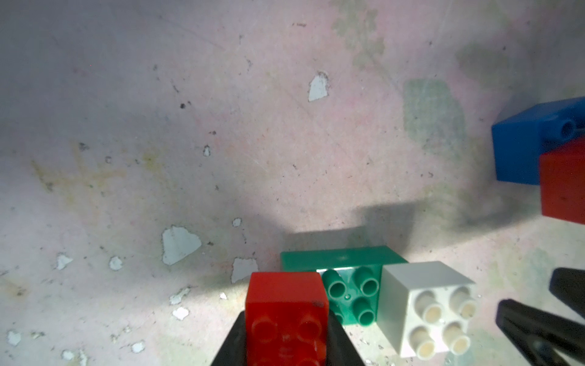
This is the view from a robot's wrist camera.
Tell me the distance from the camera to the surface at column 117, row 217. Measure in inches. ~3.8 inches
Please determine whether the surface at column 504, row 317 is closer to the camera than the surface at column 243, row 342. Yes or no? No
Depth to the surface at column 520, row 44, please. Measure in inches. ~4.0 inches
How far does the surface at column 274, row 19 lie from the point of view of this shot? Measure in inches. ~3.4 inches
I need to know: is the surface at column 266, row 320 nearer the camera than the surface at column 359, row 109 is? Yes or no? Yes
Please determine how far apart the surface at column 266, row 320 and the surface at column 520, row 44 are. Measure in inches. ~6.7 inches
